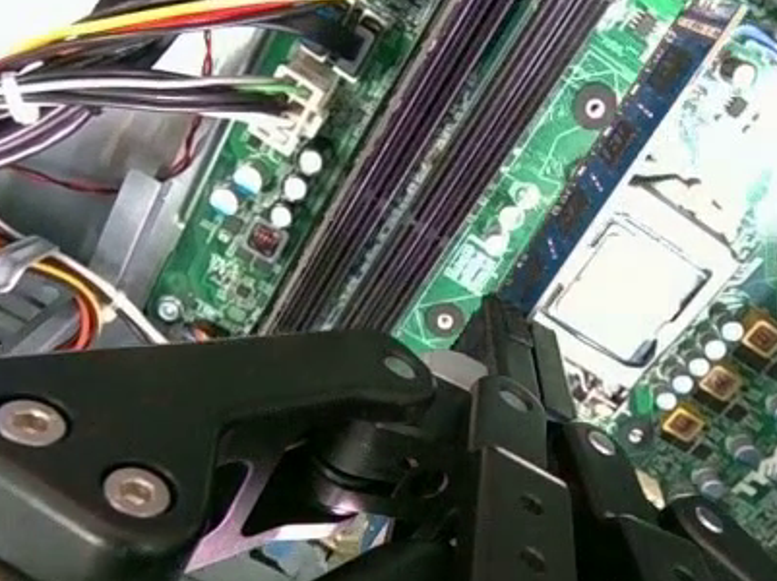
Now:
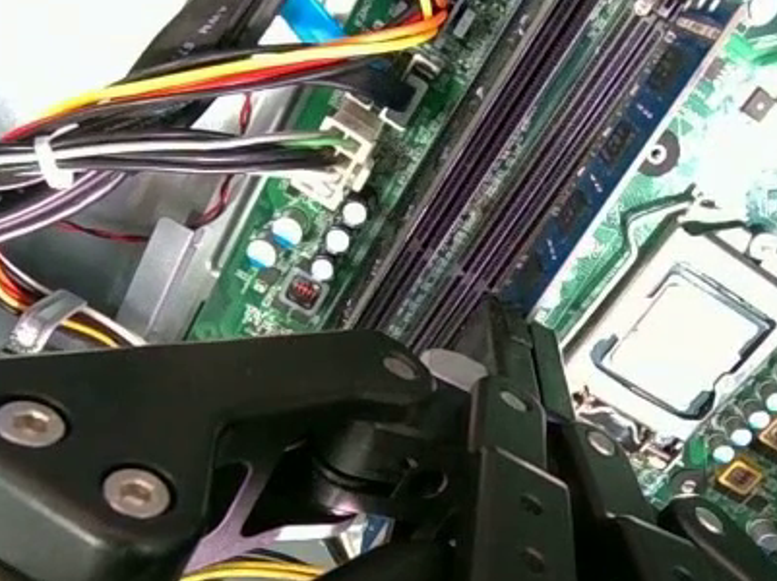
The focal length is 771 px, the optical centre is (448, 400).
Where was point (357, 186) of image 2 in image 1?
[310, 133]
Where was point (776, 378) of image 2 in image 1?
[714, 327]
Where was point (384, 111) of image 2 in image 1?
[337, 63]
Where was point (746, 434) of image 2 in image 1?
[687, 381]
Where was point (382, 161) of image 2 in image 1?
[338, 114]
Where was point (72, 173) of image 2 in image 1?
[38, 107]
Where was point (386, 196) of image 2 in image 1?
[342, 148]
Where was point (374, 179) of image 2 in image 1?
[331, 130]
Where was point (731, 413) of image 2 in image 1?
[673, 362]
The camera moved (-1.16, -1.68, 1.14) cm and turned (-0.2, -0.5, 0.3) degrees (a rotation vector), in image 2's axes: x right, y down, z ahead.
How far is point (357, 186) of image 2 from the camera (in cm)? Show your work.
Same point in image 1: (310, 133)
Lens distortion: small
Corrected for the turn = (310, 133) rotated by (0.2, 0.5, -0.3) degrees = (315, 131)
Parallax in y = 131 − 186 = -55 px
Pixels from centre = 131 − 400 = -269 px
Depth = (focal length × move down − pixels from centre × move ahead) ÷ parallax = (771 × (-1.68) − (-269) × 1.14) ÷ (-55) = (-1295.28 − (-306.66)) ÷ (-55) = -988.62 ÷ (-55) = 18.0 cm
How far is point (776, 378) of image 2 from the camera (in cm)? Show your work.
Same point in image 1: (714, 327)
Lens distortion: small
Corrected for the turn = (714, 327) rotated by (0.2, 0.5, -0.3) degrees = (721, 323)
Parallax in x = 721 − 776 = -55 px
Pixels from centre = 721 − 448 = 273 px
Depth = (focal length × move right − pixels from centre × move ahead) ÷ parallax = (771 × (-1.16) − 273 × 1.14) ÷ (-55) = (-894.36 − 311.22) ÷ (-55) = -1205.58 ÷ (-55) = 21.9 cm
